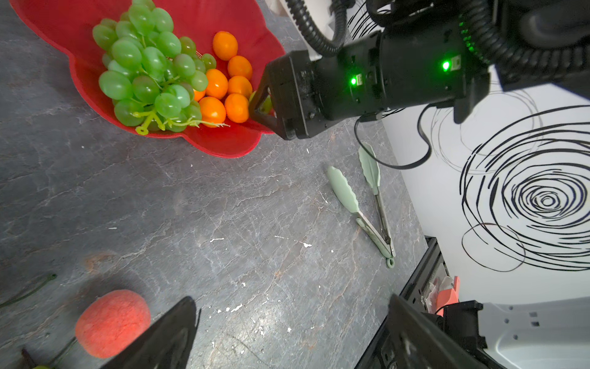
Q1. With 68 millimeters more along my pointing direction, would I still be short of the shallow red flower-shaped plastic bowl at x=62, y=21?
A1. Yes

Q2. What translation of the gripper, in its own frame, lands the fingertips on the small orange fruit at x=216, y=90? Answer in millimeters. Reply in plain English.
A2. Go 89 millimeters left, 74 millimeters up and 210 millimeters forward.

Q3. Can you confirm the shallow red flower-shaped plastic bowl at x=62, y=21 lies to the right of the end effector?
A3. No

